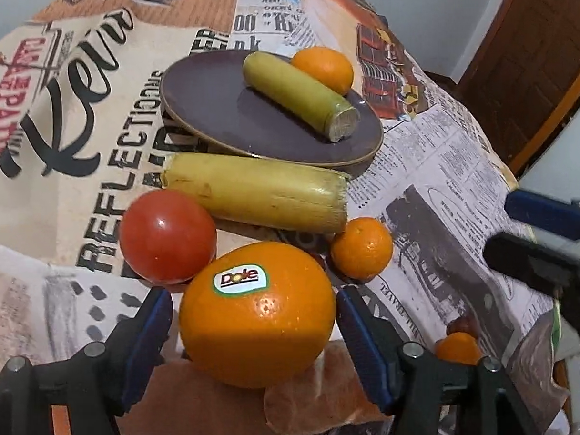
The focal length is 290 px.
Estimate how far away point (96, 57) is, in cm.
23.9
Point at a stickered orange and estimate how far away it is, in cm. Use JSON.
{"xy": [255, 320], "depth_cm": 9.5}
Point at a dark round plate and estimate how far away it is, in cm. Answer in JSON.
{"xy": [205, 92], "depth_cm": 23.5}
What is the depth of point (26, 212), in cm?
15.1
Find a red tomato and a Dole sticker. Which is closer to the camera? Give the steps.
Red tomato: at (168, 236), depth ≈ 12.5 cm
Dole sticker: at (242, 279), depth ≈ 10.2 cm
Depths: 10.2 < 12.5
Closer to the camera: Dole sticker
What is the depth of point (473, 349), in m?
0.12
